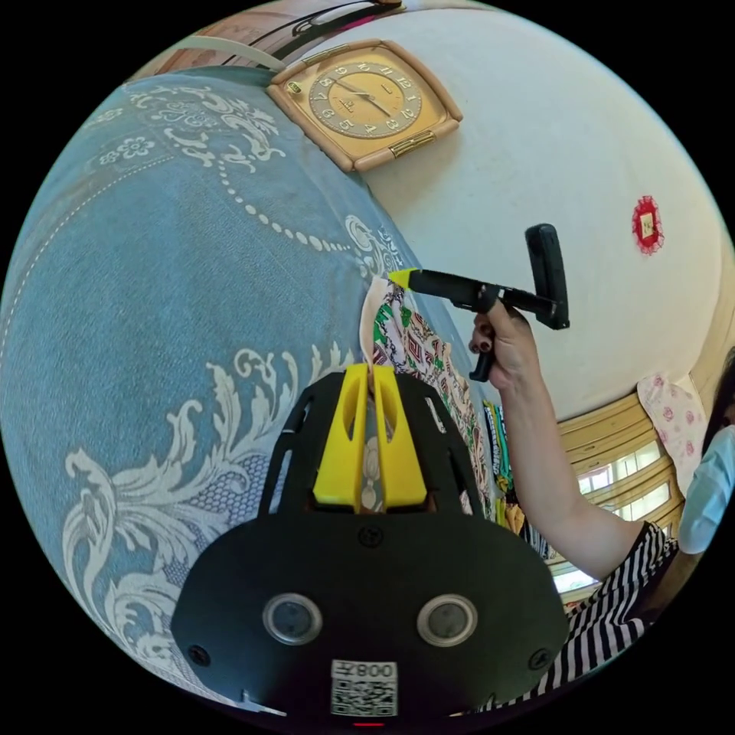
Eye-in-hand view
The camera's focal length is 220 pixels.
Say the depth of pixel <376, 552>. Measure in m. 0.044 metres
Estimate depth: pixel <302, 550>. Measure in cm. 4.3 centimetres
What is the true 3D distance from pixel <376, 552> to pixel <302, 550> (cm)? 1.9 centimetres
